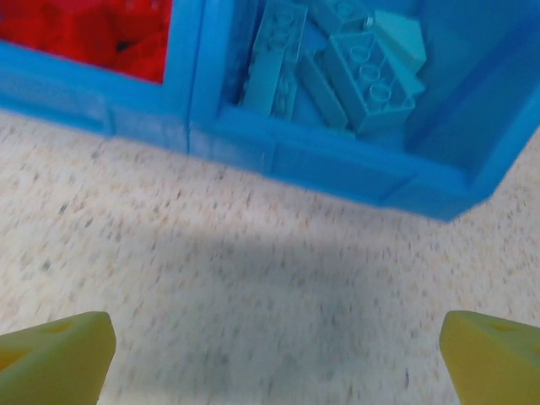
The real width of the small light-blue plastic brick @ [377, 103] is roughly 1.5 inches.
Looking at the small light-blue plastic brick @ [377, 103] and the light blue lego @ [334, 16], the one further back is the light blue lego.
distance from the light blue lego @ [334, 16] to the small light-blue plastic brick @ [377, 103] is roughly 4.7 inches
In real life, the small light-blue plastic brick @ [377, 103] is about 2.6 inches long.
